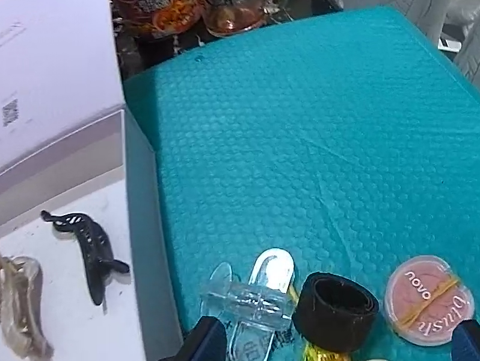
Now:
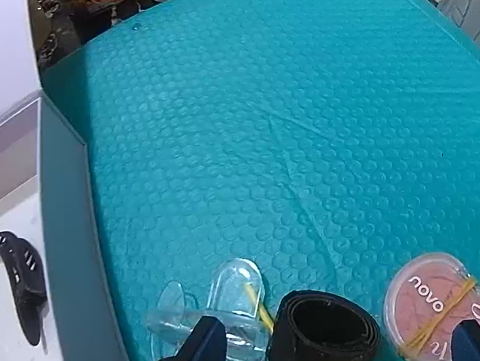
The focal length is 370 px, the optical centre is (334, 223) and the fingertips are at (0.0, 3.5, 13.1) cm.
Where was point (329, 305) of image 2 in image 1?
[342, 285]
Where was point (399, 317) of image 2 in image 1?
[395, 301]
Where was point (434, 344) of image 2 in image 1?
[421, 323]
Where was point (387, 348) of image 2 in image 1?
[384, 323]
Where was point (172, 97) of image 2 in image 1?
[229, 121]
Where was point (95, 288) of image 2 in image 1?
[160, 263]
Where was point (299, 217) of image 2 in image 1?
[325, 223]
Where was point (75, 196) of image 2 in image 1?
[147, 192]
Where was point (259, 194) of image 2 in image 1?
[296, 203]
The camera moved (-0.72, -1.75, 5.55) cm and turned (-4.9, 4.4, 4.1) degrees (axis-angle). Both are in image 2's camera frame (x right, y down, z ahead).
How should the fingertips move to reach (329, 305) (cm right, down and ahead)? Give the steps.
In image 1: (342, 285)
Lens distortion: small
Without the rotation = (342, 285) rotated by (4.9, -4.4, -4.1) degrees = (317, 253)
Shift in y = 253 − 305 = -52 px
Pixels from centre = 253 − 223 = 30 px
Depth = (focal length × move down − pixels from centre × move ahead) ÷ shift = (370 × (-1.75) − 30 × 5.55) ÷ (-52) = (-647.5 − 166.5) ÷ (-52) = -814 ÷ (-52) = 15.7 cm
Right of the camera = (x − centre x) × depth ÷ focal length = (329 − 334) × 15.7 ÷ 370 = -0.2 cm
Down from the camera = (y − centre y) × depth ÷ focal length = (305 − 223) × 15.7 ÷ 370 = 3.5 cm
From the fingertips = (right, down, depth) − fingertips = (-0.2, 3.5, 15.7) − (0.0, 3.5, 13.1) = (-0.2, 0.0, 2.6) cm
Between the fingers? no
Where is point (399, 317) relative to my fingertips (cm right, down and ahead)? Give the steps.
In image 1: (395, 301)
Lens distortion: small
Without the rotation = (395, 301) rotated by (4.9, -4.4, -4.1) degrees = (370, 264)
Shift in y = 264 − 317 = -53 px
Pixels from centre = 264 − 223 = 41 px
Depth = (focal length × move down − pixels from centre × move ahead) ÷ shift = (370 × (-1.75) − 41 × 5.55) ÷ (-53) = (-647.5 − 227.55) ÷ (-53) = -875.05 ÷ (-53) = 16.5 cm
Right of the camera ≈ 3.0 cm
Down from the camera ≈ 4.4 cm
From the fingertips = (right, down, depth) − fingertips = (3.0, 4.4, 16.5) − (0.0, 3.5, 13.1) = (3.0, 0.9, 3.4) cm
Between the fingers? no
